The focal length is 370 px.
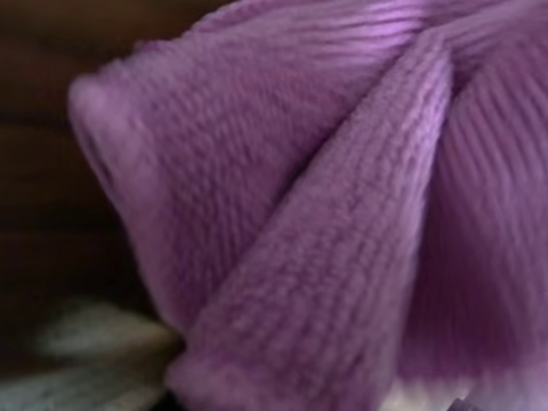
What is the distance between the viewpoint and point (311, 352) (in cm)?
5.5

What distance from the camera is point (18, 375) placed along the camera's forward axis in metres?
0.066

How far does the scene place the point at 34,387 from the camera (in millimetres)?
69

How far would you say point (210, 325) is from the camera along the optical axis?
0.186ft

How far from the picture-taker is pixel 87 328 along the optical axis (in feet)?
0.243

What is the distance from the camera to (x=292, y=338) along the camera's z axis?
0.180 feet
